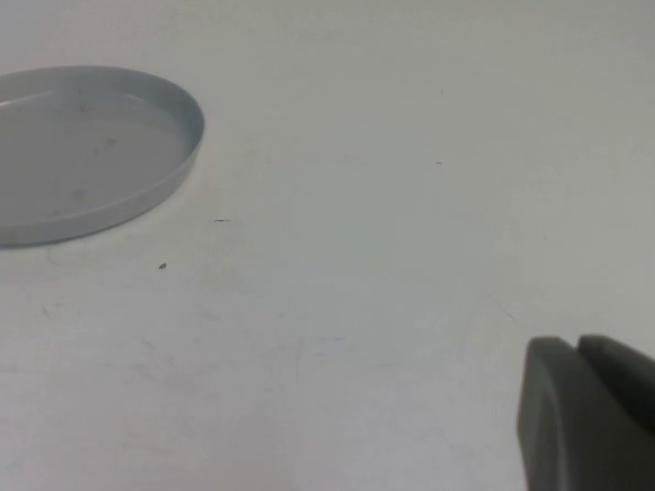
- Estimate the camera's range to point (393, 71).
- ~549 mm.
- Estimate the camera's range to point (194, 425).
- ~278 mm.
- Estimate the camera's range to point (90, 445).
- ~268 mm.
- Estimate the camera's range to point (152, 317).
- ~323 mm.
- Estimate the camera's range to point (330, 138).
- ~463 mm.
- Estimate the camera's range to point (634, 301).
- ~355 mm.
